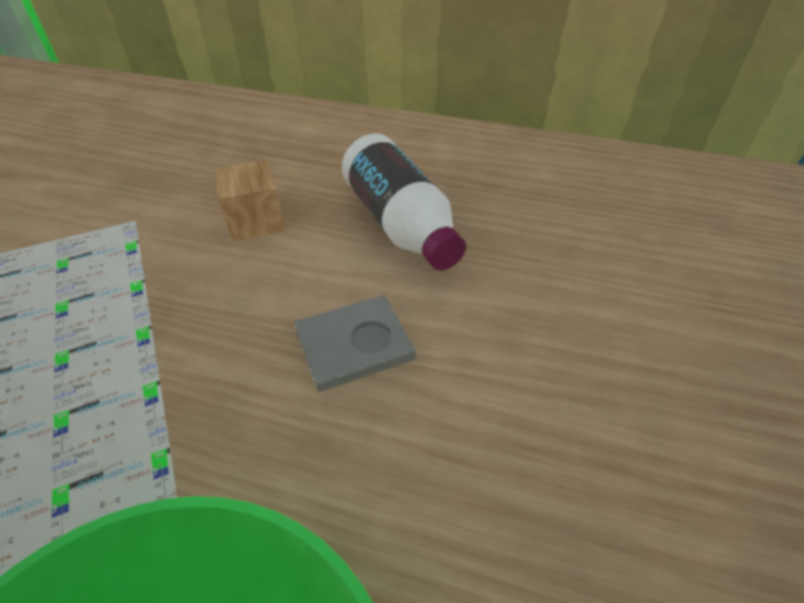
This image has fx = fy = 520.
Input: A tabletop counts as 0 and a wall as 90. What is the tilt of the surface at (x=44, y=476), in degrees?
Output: 0°
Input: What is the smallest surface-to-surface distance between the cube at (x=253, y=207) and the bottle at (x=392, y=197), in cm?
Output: 5.9 centimetres
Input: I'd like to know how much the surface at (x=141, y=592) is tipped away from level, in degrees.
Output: 65°
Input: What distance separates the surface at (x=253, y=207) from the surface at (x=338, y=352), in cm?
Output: 15.0 centimetres
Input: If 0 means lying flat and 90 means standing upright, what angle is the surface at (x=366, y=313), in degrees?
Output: 0°
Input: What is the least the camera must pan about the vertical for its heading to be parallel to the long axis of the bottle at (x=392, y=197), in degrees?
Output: 27°
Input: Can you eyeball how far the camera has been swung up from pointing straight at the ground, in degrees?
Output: 44°
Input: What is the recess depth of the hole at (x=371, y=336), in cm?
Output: 0.5 centimetres
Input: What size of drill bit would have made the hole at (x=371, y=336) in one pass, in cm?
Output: 2.8 centimetres
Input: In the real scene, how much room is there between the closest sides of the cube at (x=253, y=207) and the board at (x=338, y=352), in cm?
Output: 10.8 centimetres
